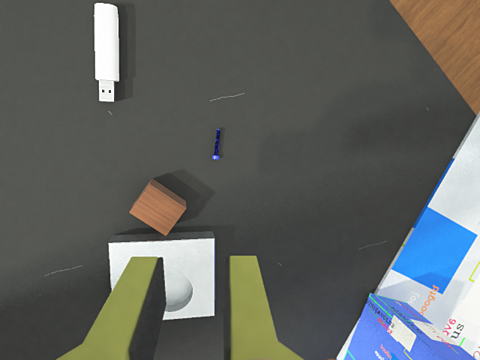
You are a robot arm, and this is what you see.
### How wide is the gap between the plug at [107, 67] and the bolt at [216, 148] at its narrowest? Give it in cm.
6.2 cm

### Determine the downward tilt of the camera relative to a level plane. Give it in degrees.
76°

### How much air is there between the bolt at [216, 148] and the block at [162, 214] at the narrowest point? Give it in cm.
3.3 cm

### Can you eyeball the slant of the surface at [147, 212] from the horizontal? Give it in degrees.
0°

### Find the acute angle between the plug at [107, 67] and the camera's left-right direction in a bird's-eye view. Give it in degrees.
87°

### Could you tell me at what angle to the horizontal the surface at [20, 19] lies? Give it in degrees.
0°

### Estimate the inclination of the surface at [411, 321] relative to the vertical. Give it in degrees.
0°

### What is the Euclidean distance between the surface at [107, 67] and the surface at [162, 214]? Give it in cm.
8.9 cm

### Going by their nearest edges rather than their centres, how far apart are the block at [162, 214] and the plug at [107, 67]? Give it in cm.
5.1 cm

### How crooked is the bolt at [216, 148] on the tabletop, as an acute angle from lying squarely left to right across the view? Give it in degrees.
83°

